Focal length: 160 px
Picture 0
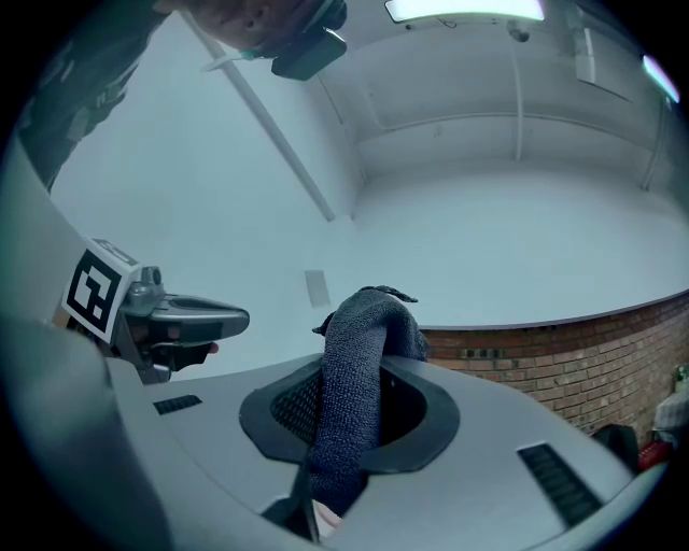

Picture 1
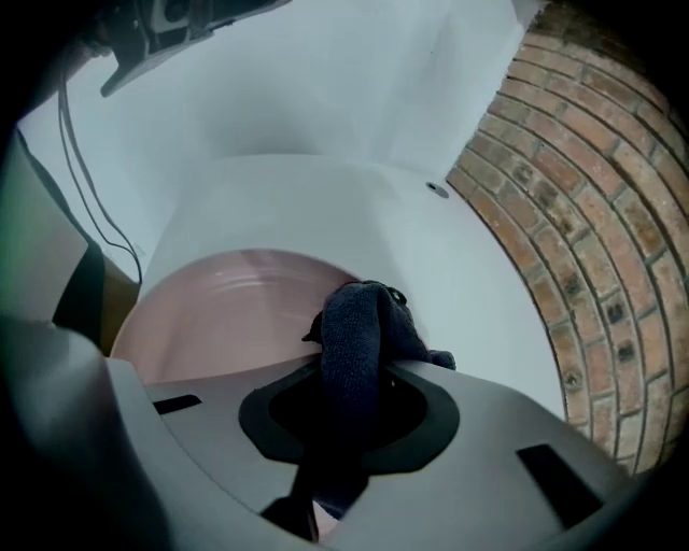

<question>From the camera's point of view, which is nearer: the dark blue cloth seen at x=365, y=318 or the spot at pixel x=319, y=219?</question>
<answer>dark blue cloth seen at x=365, y=318</answer>
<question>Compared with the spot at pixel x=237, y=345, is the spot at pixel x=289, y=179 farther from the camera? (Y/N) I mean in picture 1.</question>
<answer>Y</answer>
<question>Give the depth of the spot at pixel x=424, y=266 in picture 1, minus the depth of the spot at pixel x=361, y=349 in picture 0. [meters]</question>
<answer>0.114</answer>
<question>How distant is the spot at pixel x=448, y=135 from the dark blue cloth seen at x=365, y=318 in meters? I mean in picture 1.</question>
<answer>0.506</answer>
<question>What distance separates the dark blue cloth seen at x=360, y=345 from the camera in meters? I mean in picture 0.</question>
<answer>0.081</answer>
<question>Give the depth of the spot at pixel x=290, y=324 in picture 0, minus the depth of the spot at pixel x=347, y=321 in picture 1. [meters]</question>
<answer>0.812</answer>
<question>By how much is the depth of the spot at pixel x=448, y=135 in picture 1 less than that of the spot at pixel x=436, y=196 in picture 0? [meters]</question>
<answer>1.020</answer>
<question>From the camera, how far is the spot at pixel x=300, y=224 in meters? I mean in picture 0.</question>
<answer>1.037</answer>
